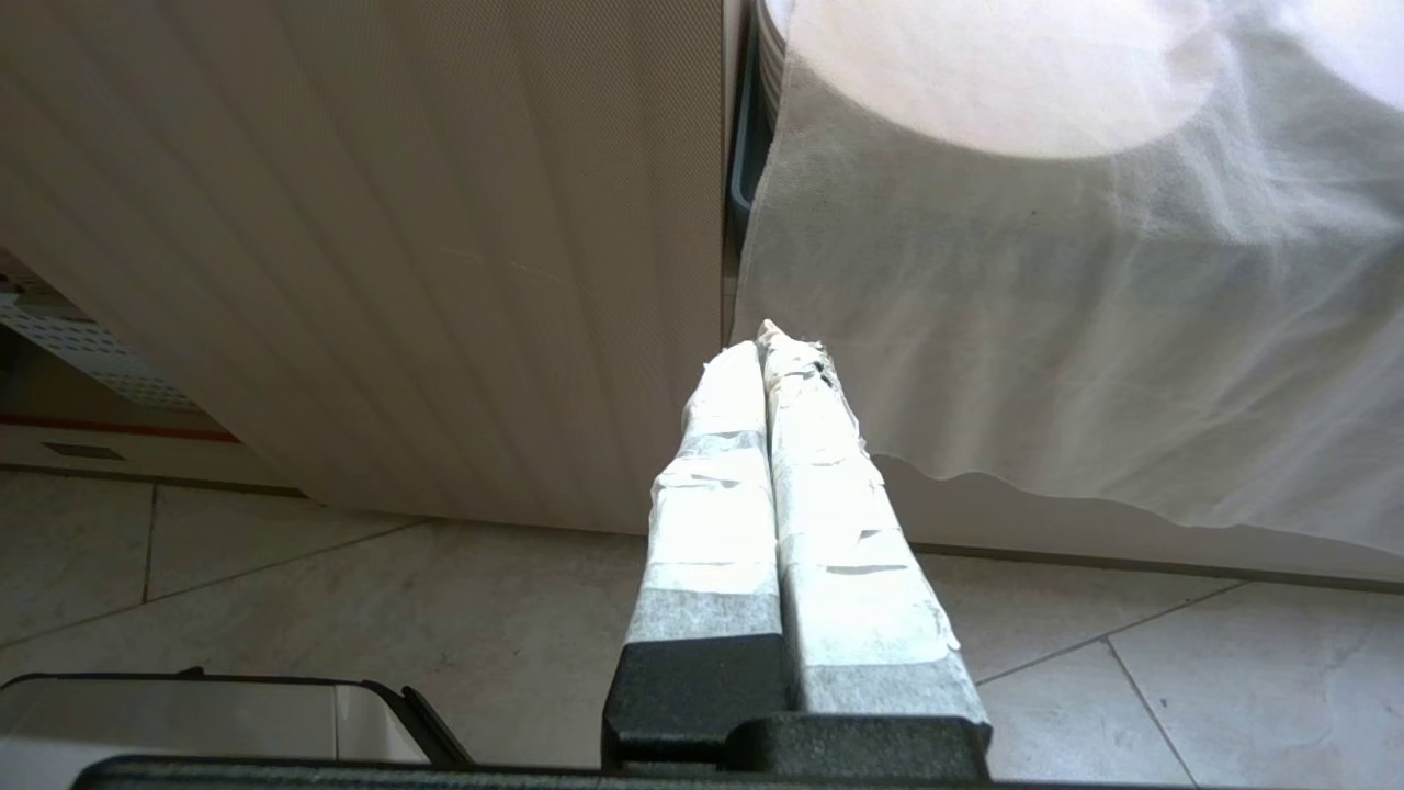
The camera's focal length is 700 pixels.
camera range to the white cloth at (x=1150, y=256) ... 32.4 centimetres.
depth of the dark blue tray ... 35.0 centimetres.
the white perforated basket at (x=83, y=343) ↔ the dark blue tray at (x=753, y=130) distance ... 64.5 centimetres.
